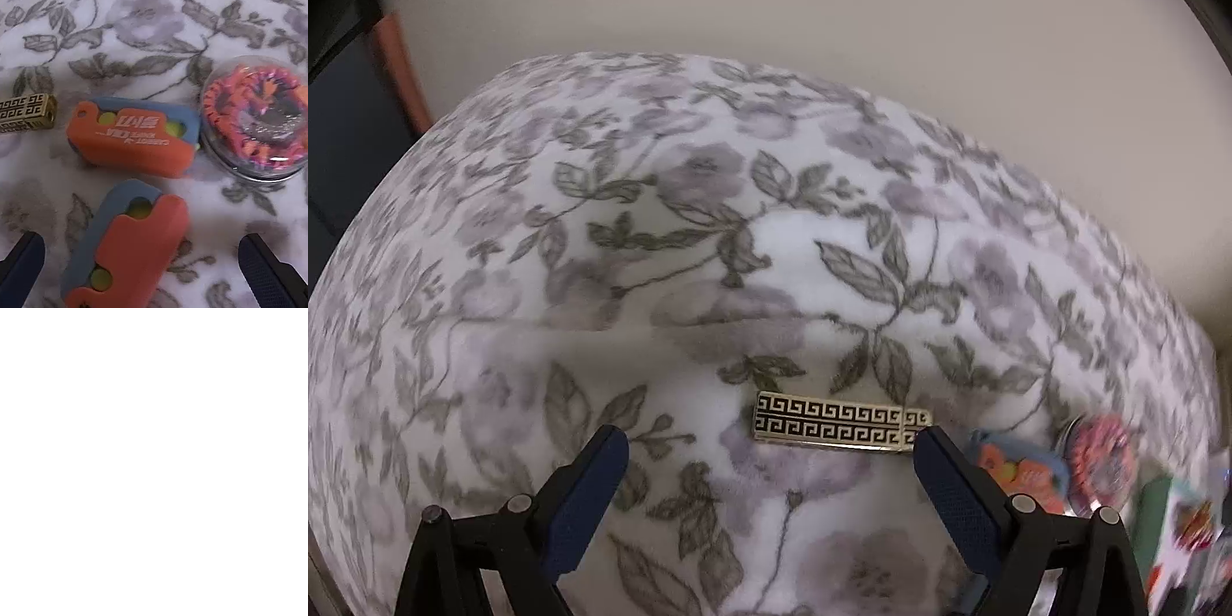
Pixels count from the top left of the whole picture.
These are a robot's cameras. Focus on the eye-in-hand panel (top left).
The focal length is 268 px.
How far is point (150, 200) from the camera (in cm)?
12.1
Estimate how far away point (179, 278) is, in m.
0.121
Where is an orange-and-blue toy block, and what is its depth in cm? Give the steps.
Pixel: (135, 139)
Edge pixels: (67, 126), (199, 145)
Size in pixels = √((199 − 67)² + (145 − 126)²) = 133 px
True size ≈ 7.1 cm
Distance from the camera = focal length × true size / size in pixels = 268 × 7.1 / 133 = 14.3 cm
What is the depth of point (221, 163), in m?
0.134
